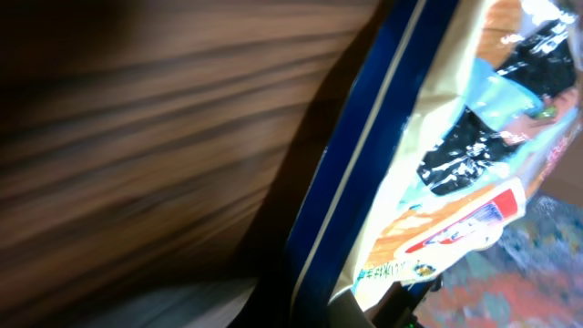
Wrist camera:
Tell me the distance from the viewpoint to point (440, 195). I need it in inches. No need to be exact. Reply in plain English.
About 4 inches.
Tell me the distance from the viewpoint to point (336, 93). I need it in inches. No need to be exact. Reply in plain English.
About 3 inches.
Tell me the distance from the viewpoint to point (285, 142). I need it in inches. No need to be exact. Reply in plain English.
About 3 inches.
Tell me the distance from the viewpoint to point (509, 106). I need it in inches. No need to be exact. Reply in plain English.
About 5 inches.
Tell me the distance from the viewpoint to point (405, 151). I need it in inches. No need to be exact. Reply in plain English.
About 3 inches.
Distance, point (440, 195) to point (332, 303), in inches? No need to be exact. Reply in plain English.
About 3 inches.
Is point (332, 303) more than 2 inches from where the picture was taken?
yes
